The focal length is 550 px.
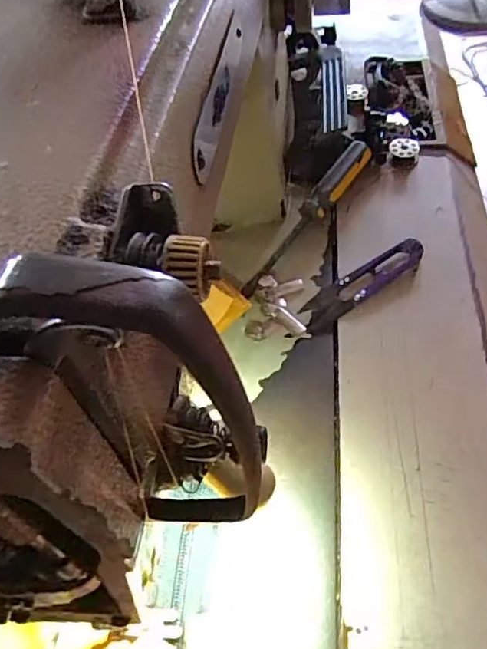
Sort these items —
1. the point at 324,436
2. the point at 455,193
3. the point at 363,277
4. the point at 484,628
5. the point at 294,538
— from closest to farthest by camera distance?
the point at 484,628, the point at 294,538, the point at 324,436, the point at 363,277, the point at 455,193

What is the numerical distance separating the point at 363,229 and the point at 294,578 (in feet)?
0.79

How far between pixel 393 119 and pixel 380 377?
26.6cm

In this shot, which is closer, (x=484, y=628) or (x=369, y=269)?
(x=484, y=628)

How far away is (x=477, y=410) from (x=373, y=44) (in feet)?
1.38

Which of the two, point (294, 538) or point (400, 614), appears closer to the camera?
point (400, 614)

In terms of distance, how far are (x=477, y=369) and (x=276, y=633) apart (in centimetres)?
18.1

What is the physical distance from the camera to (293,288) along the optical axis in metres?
0.38

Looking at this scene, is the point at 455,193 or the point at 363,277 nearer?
the point at 363,277

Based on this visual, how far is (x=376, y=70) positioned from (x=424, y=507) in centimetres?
40.3

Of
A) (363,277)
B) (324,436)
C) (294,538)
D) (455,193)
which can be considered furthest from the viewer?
(455,193)

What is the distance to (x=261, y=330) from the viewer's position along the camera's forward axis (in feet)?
1.19

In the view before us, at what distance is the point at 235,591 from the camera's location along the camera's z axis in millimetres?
279

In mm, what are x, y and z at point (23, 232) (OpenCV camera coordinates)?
(-45, -20, 118)

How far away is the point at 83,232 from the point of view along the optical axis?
11.9 cm

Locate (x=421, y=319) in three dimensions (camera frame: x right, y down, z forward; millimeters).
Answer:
(118, -4, 353)

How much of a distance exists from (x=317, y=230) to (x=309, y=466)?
6.97 inches

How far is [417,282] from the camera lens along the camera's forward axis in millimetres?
368

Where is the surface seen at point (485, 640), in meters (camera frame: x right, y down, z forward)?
(0.108, 0.139, 0.249)

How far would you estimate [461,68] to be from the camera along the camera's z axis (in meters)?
1.91

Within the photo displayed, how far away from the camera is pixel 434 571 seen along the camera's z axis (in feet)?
0.88

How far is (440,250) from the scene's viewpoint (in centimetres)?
38.3

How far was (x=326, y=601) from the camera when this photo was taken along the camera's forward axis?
268mm
